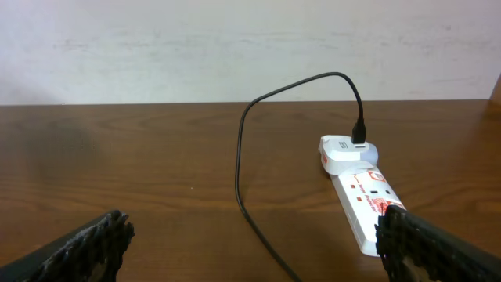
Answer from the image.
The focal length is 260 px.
Taken left-right from the claw, the white adapter at (348, 159) is located 0.128 m to the right.
For the fingertips to be even with the black plug, the arm must advance 0.240 m.
The approach depth from the fingertips to the white adapter at (348, 159) is about 0.216 m.
With respect to the fingers, the black plug is located on the right.
